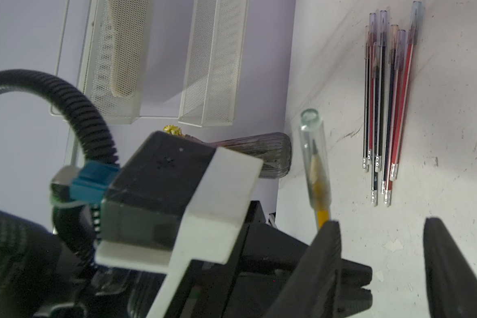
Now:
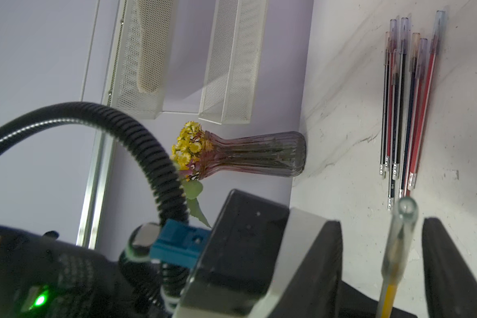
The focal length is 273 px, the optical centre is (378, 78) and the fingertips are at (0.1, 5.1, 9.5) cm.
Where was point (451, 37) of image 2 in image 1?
[427, 27]
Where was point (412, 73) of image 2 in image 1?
[391, 64]
